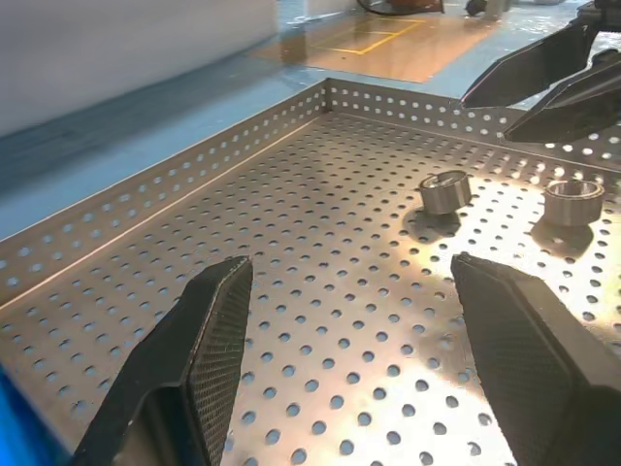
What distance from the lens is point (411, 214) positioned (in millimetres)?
307

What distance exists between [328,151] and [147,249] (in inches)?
8.22

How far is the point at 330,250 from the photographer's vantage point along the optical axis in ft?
0.92

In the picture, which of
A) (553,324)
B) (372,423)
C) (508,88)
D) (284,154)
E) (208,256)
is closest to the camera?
(553,324)

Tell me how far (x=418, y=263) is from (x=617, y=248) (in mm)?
134

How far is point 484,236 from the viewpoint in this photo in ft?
0.91

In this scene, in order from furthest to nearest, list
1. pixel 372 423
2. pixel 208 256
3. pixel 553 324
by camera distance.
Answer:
pixel 208 256 > pixel 372 423 > pixel 553 324

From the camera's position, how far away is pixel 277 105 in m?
0.41

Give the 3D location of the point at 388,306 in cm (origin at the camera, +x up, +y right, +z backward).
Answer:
(-4.3, 4.8, -23.7)

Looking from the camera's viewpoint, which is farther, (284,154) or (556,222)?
(284,154)

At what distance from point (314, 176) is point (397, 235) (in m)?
0.12

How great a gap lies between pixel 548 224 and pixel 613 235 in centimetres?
4.0

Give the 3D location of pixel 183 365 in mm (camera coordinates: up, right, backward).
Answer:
(-21, -21, -61)

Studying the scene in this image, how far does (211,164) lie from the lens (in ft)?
1.21

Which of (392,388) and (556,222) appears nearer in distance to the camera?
(392,388)

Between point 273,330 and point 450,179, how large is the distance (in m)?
0.18

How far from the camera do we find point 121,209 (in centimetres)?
31.0

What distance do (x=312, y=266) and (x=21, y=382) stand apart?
7.24 inches

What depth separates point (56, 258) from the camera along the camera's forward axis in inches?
10.99

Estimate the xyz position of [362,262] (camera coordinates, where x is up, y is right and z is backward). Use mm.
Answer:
(-18, 36, -268)

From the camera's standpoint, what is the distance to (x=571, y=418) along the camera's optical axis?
6.0 cm

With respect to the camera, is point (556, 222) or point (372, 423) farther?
point (556, 222)

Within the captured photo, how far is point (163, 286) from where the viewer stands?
0.26 meters
